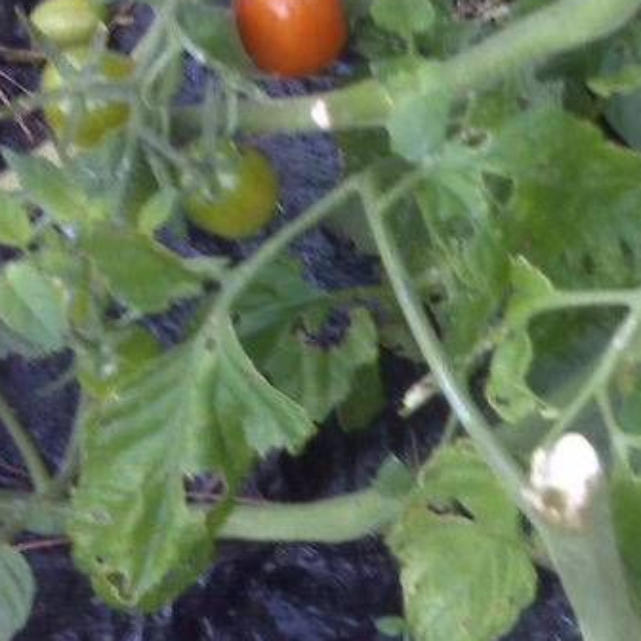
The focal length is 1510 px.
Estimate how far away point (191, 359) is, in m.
0.34
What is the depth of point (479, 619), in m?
0.33
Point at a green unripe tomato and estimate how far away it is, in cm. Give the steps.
Location: (92, 107)
Endpoints: (65, 140), (115, 52)
Size in the image = sqrt((115 - 65)^2 + (140 - 52)^2) = 101 px
True size ≈ 2.6 cm
Distance from the camera = focal length * true size / size in the image = 1510 * 2.6 / 101 = 38.9 cm
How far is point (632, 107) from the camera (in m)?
0.41
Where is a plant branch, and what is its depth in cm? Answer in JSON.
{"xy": [54, 516], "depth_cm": 40.9}
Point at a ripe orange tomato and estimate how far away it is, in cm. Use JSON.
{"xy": [289, 20], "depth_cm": 38.5}
